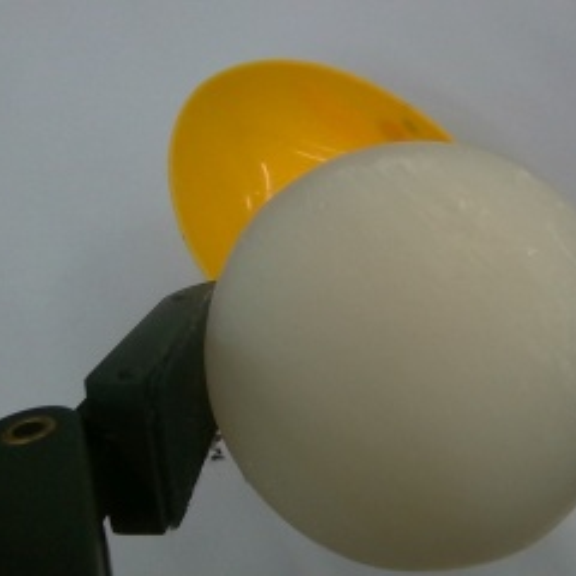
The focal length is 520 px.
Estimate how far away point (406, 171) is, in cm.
7.7
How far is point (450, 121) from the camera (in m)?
0.20
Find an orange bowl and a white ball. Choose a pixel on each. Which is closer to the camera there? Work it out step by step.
Orange bowl: at (253, 157), depth: about 17.1 cm
White ball: at (421, 361), depth: about 7.5 cm
Compare the depths: 7.5 < 17.1
Answer: white ball
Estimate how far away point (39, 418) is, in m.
0.07
